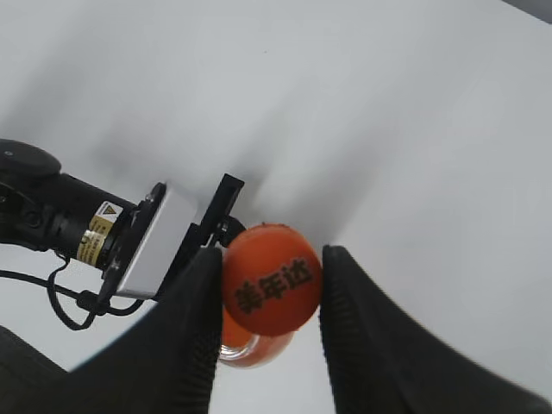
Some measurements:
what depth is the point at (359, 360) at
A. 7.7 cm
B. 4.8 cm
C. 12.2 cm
A
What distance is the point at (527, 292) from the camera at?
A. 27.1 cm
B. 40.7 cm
B
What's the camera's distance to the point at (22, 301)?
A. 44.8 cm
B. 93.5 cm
A
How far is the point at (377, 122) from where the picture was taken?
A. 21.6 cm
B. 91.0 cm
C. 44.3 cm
C
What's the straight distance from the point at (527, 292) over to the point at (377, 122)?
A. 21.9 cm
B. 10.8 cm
A
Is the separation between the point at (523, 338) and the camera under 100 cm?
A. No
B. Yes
B
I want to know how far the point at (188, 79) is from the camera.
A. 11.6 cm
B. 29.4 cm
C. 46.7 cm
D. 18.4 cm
C
